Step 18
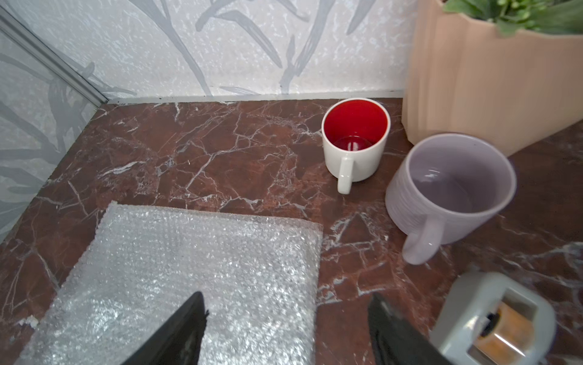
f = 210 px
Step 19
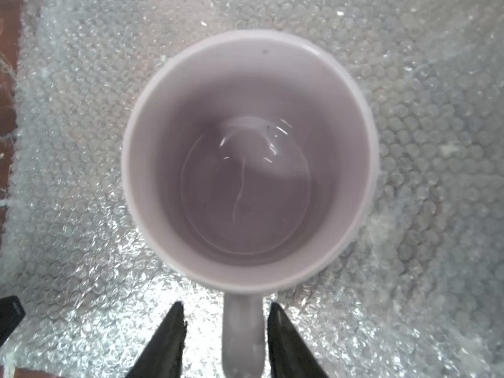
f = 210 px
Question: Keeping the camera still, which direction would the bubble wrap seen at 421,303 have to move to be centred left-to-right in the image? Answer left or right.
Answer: Left.

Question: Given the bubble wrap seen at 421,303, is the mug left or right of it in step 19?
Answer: Left.

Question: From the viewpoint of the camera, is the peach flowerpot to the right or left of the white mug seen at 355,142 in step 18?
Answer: Right.

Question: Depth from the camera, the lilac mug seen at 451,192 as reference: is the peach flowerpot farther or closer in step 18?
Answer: Closer.

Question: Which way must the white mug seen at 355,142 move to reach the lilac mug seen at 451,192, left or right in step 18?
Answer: Right.

